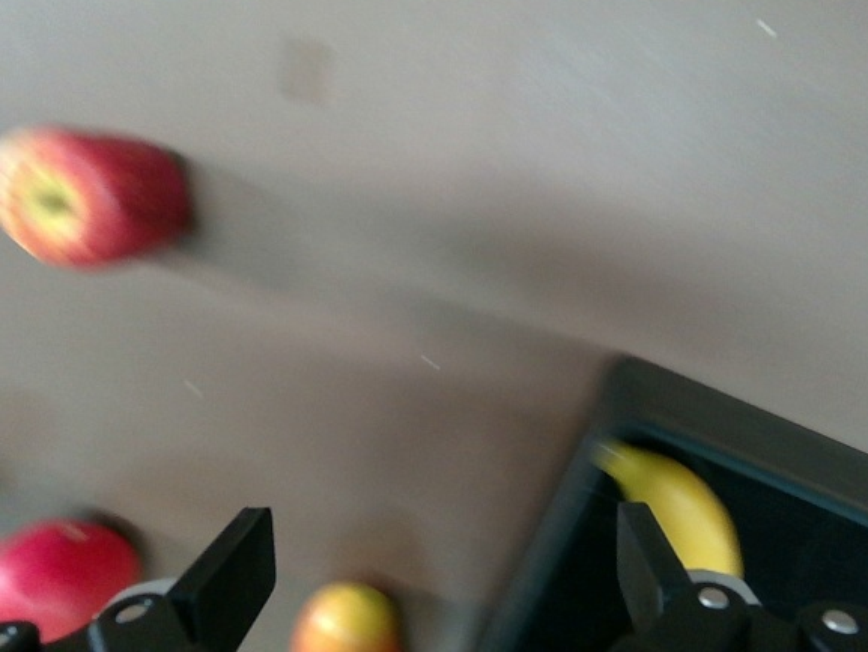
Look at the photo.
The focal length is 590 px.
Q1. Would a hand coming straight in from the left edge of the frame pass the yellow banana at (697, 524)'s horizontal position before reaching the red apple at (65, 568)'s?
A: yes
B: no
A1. B

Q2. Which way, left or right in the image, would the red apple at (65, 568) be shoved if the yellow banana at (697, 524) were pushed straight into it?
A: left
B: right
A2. A

